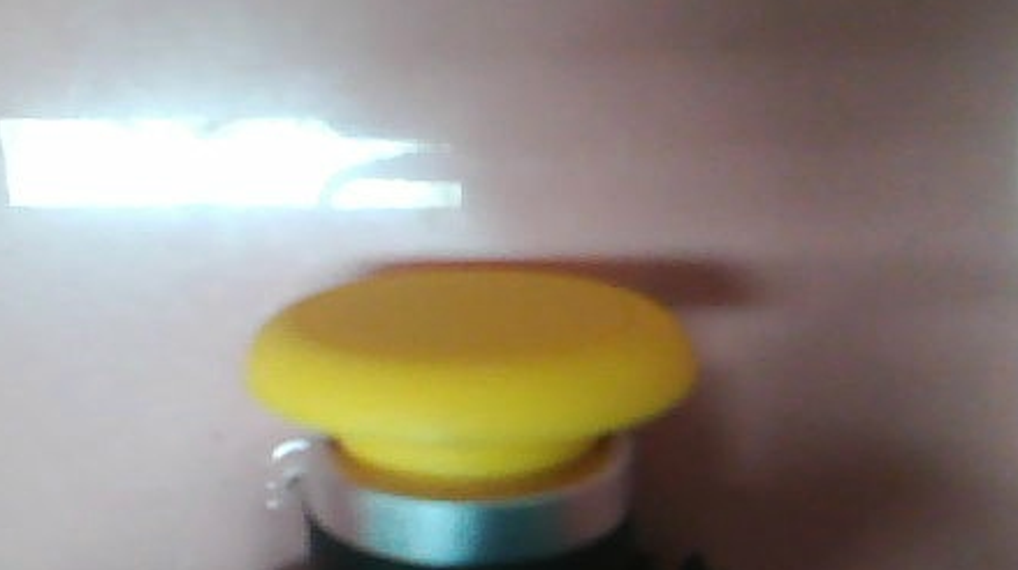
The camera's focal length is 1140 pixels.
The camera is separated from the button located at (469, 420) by 9 centimetres.
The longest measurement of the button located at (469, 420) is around 4 centimetres.
